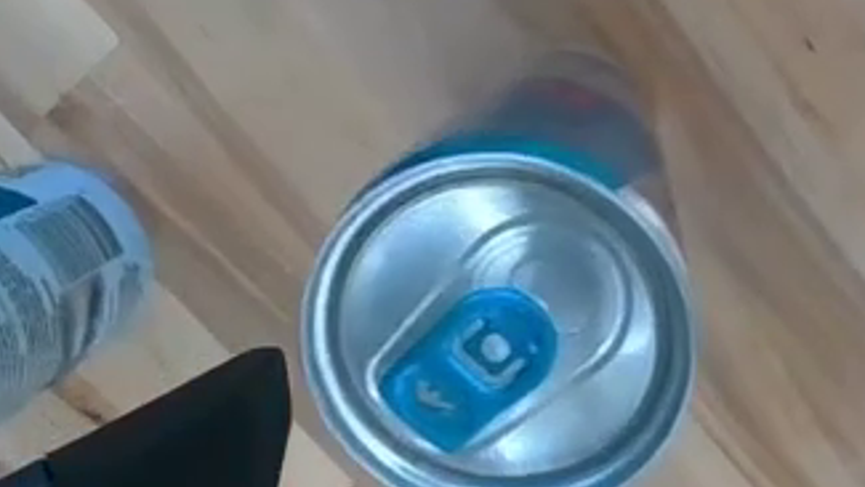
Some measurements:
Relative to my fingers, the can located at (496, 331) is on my left.
